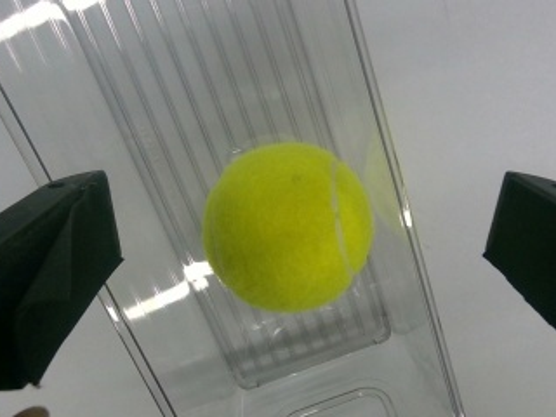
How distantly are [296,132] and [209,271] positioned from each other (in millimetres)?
82

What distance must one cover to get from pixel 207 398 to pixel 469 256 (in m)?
0.166

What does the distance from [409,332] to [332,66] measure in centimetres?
14.9

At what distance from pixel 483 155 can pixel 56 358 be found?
24.5 centimetres

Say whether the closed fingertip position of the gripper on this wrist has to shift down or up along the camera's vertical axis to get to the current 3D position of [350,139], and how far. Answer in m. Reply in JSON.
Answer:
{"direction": "up", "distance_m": 0.029}

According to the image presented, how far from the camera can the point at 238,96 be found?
0.172 metres

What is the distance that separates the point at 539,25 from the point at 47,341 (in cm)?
22.5

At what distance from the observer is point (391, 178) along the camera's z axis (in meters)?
0.188

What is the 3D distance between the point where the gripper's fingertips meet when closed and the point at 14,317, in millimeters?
72

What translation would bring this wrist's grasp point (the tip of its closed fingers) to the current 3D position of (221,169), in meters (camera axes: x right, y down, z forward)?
(-0.034, -0.014, 0.073)

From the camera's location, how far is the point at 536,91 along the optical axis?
182 mm

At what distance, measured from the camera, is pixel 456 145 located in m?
0.186

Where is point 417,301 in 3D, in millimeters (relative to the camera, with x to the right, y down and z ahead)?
(78, 52, 207)

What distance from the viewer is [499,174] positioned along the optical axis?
7.55 inches

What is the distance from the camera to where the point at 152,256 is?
188mm

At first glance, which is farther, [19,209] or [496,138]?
[496,138]

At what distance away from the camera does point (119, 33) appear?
162 mm

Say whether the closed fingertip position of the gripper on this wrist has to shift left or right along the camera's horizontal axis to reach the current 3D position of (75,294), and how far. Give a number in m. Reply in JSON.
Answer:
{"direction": "left", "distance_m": 0.045}

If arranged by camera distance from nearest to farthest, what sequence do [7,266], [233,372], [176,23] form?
1. [7,266]
2. [176,23]
3. [233,372]

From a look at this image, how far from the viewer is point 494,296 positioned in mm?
210

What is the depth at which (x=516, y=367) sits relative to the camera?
22.4 centimetres

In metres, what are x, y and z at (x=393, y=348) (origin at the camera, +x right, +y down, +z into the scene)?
(0.066, 0.080, 0.213)

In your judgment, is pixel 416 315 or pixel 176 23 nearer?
pixel 176 23

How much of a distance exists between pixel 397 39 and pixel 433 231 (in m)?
0.098

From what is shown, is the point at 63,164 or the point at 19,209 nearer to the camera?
the point at 19,209

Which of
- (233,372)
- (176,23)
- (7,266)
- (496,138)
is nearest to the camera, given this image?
(7,266)

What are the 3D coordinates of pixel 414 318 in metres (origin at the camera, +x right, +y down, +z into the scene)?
(0.077, 0.062, 0.210)
